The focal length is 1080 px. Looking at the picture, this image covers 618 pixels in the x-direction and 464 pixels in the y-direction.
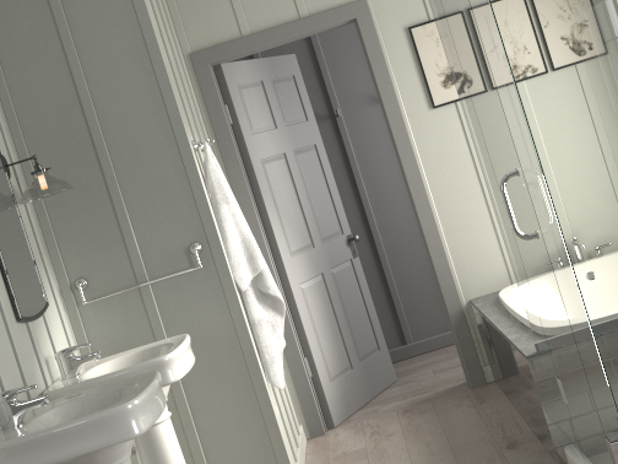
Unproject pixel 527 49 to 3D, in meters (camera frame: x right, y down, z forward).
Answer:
(0.61, -0.51, 2.99)

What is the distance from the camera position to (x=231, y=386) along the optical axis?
4951 millimetres

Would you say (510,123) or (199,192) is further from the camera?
(199,192)

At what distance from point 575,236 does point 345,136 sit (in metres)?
4.23

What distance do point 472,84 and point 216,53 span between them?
2.40m

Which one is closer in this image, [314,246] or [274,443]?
[274,443]

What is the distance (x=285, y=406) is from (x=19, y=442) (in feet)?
7.54

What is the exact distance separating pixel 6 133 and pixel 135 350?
112 centimetres

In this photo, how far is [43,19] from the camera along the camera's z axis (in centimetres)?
486

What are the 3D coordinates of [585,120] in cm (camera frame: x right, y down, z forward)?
(77, -31, 300)

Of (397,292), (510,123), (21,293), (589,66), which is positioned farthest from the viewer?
(397,292)

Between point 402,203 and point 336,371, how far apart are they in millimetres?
1501

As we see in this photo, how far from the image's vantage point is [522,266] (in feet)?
13.0

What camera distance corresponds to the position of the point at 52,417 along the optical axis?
147 inches

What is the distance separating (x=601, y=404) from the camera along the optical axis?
3.26 meters

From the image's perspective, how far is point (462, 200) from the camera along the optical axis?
590 centimetres

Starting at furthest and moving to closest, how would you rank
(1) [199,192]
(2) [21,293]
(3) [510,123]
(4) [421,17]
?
(4) [421,17], (1) [199,192], (2) [21,293], (3) [510,123]

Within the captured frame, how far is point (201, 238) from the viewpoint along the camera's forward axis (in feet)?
16.1

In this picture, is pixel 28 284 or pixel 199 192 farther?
pixel 199 192

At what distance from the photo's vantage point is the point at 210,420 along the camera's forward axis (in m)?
4.96

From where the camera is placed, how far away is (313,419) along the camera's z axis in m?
5.97

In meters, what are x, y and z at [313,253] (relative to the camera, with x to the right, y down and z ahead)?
(0.02, 0.12, 6.25)

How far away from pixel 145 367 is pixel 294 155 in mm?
2458
